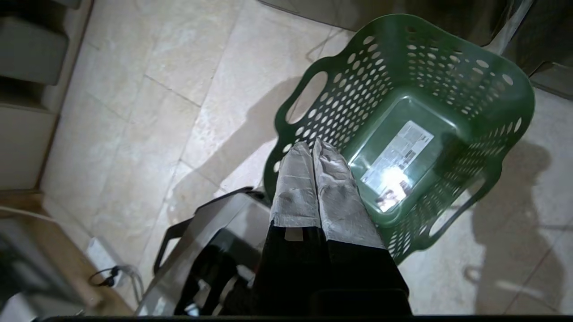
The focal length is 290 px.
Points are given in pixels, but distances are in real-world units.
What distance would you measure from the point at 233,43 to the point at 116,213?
0.858m

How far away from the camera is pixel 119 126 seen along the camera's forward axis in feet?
4.137

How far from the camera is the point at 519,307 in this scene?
0.626 metres

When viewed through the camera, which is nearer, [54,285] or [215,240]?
[215,240]

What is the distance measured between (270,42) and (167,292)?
0.777 m

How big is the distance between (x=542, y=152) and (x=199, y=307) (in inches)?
32.82

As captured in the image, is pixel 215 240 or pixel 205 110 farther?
pixel 205 110

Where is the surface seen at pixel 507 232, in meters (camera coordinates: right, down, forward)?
(0.484, 0.161, 0.636)

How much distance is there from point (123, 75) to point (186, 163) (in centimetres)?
55.1

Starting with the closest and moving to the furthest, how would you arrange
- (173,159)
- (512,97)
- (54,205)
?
(512,97) < (173,159) < (54,205)

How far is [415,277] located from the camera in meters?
0.707

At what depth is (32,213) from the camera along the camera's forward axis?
4.783 ft

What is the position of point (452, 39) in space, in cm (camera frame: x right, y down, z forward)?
(24.3, -17.8, 43.0)

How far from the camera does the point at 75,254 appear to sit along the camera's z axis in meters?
1.361

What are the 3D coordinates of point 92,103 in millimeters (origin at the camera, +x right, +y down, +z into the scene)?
(-919, -264, 1361)

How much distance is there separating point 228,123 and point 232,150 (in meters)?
0.093

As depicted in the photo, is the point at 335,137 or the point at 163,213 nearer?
the point at 335,137

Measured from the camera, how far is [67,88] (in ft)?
4.780

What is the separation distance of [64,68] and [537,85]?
1822 mm

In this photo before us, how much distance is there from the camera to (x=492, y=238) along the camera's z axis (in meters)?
0.648

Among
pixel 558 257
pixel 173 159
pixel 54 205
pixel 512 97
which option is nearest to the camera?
pixel 512 97

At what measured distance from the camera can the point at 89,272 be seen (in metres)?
1.305

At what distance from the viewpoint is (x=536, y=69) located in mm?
535
